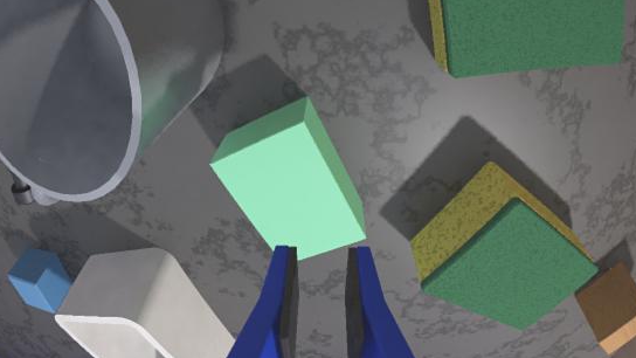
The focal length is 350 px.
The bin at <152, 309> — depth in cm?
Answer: 19.0 centimeters
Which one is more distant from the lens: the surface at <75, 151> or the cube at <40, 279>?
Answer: the cube at <40, 279>
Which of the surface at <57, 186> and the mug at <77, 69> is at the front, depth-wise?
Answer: the surface at <57, 186>
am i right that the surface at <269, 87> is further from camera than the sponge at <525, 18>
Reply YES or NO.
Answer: YES
